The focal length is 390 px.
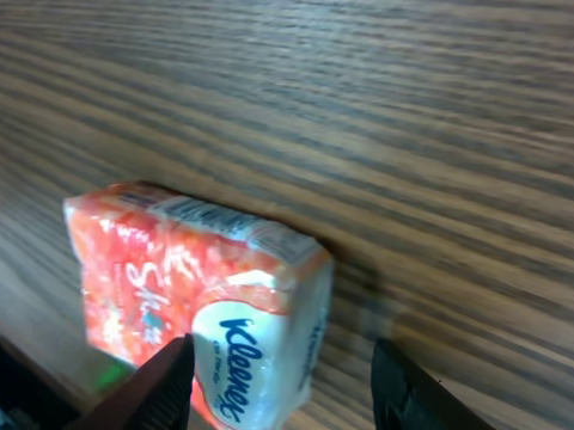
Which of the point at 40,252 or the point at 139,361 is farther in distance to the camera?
the point at 40,252

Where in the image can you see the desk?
(477,142)

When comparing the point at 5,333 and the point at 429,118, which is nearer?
the point at 429,118

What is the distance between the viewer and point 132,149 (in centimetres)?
12.5

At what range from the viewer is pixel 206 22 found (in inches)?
3.67

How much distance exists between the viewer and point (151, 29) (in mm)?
102

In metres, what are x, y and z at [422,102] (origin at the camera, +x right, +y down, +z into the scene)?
(0.026, -0.022, 0.076)

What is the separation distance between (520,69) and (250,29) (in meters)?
0.06

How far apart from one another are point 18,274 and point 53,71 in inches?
5.45

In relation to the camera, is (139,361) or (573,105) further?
(139,361)

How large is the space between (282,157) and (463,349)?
6.3cm

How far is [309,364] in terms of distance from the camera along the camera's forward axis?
0.336 feet

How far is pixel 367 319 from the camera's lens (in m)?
0.10

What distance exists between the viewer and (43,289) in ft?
0.68

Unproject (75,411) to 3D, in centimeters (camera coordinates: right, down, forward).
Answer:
(-14.1, 13.1, 25.5)

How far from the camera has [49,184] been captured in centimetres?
16.0

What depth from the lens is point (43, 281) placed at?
20.2 centimetres

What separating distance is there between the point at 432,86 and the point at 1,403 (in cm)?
32.1

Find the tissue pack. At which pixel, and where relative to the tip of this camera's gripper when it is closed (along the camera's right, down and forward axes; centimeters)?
(202, 275), offset (-1.8, -2.1, -0.5)
